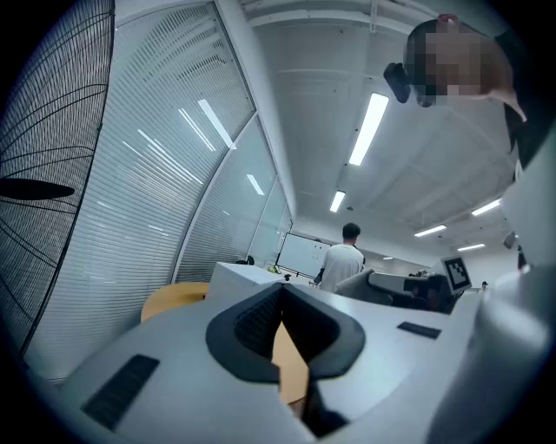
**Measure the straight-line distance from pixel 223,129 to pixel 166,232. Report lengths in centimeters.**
roughly 86.0cm

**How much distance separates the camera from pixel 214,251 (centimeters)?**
114.5cm.

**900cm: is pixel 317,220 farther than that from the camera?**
no

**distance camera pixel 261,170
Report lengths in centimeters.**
Depth: 162.7cm.

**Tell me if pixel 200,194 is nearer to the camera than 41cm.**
no

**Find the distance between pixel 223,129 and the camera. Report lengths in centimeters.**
About 85.9cm.

